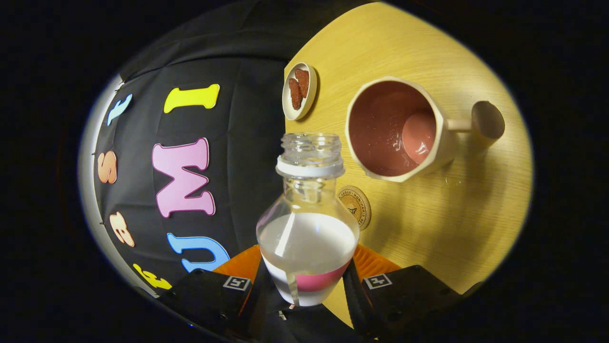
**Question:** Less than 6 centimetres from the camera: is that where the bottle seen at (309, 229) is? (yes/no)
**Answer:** No

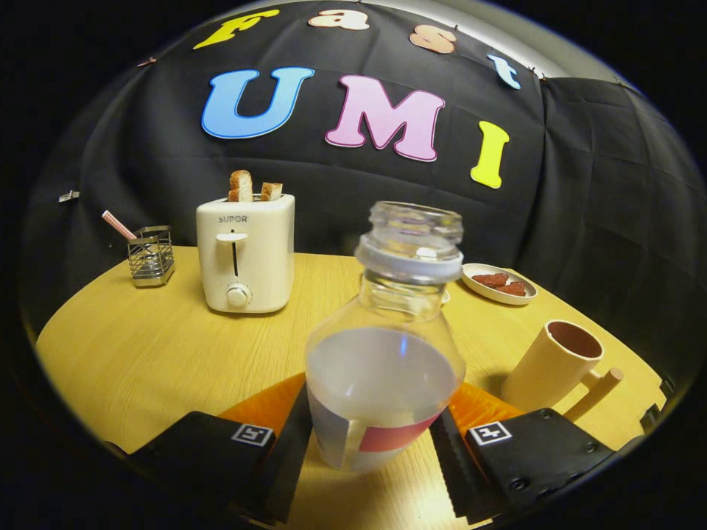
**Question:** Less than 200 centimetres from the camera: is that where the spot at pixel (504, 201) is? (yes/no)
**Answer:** Yes

